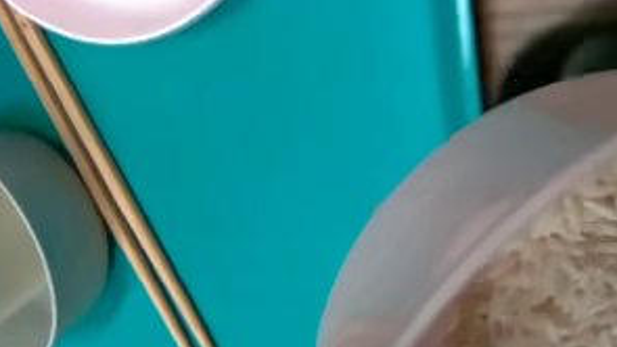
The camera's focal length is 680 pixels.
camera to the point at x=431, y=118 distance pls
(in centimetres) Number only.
22.7

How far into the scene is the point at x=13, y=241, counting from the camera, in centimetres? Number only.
28.1

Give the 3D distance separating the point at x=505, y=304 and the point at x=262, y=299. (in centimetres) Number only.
17.2

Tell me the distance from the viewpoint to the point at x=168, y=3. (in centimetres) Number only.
24.7

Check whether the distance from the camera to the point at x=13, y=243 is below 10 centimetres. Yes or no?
no

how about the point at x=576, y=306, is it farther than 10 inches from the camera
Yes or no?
no

